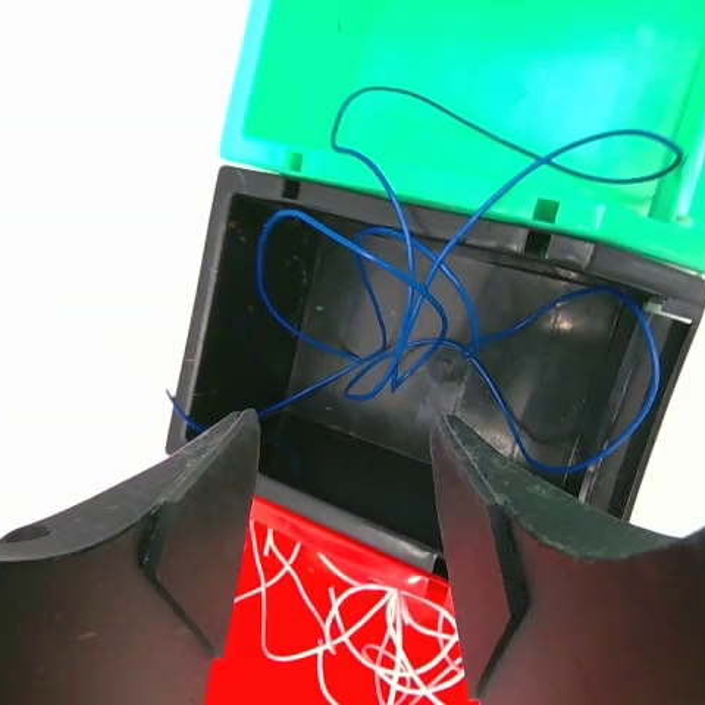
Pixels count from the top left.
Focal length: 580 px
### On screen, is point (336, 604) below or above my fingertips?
In the image, point (336, 604) is below the fingertips.

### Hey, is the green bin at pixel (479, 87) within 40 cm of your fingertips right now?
Yes.

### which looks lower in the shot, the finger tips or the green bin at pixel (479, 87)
In the shot, the finger tips appear lower than the green bin at pixel (479, 87).

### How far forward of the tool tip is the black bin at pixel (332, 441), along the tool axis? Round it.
0.07 m forward.

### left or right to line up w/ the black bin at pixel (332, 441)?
Pretty sure it's left.

